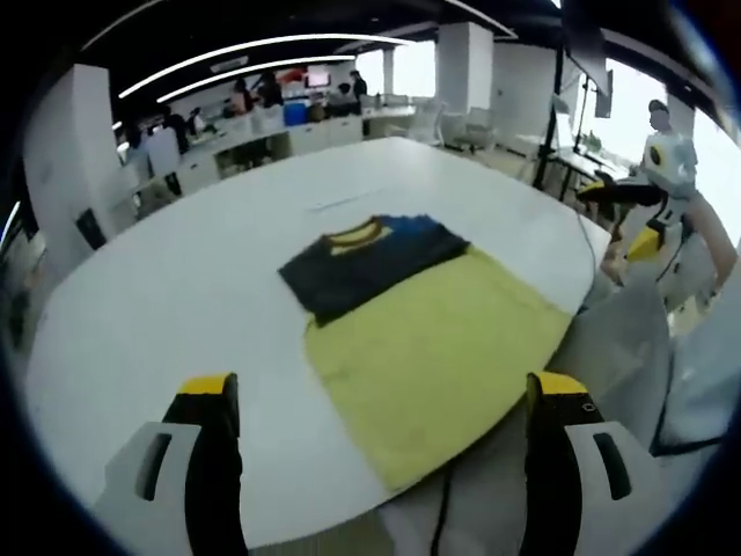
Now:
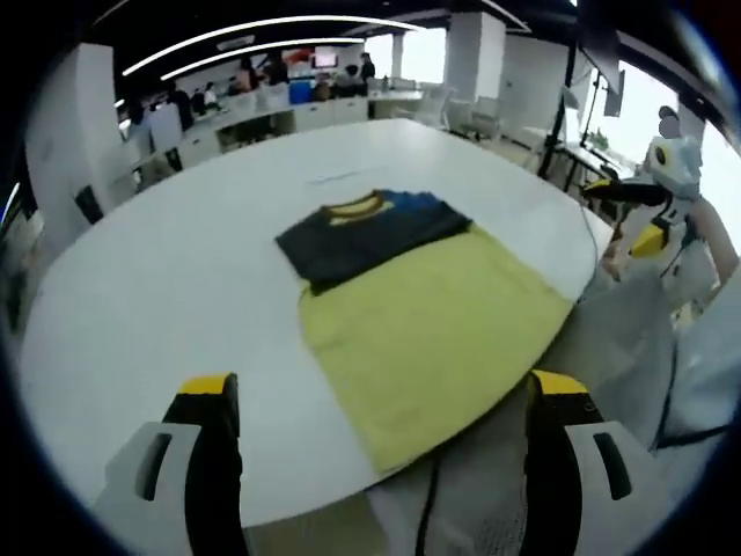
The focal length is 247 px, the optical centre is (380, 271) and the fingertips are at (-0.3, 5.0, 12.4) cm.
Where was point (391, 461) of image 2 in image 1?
[399, 480]
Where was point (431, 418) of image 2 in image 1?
[435, 439]
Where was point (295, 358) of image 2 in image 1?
[304, 388]
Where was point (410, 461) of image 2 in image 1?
[418, 479]
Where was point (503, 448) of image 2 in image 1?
[508, 461]
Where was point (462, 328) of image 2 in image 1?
[463, 351]
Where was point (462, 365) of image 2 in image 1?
[463, 387]
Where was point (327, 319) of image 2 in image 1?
[332, 350]
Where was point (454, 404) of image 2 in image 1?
[458, 425]
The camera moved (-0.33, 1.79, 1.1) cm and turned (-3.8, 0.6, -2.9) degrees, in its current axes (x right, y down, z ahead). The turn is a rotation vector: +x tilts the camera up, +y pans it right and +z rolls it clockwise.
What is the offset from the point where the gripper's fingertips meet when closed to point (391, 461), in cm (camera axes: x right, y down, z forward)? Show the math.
In image 1: (399, 480)
Lens distortion: too large to triangulate
Estimated depth ≈ 18.2 cm
Right of the camera ≈ 1.0 cm
Down from the camera ≈ 18.0 cm
Offset = (right, down, depth) − fingertips = (1.0, 18.0, 18.2) − (-0.3, 5.0, 12.4) = (1.3, 13.0, 5.8) cm
Between the fingers? no
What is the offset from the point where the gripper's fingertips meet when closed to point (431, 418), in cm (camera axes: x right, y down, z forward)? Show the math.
In image 1: (435, 439)
Lens distortion: too large to triangulate
Estimated depth ≈ 21.4 cm
Right of the camera ≈ 5.1 cm
Down from the camera ≈ 14.9 cm
Offset = (right, down, depth) − fingertips = (5.1, 14.9, 21.4) − (-0.3, 5.0, 12.4) = (5.4, 9.9, 9.0) cm
Between the fingers? no
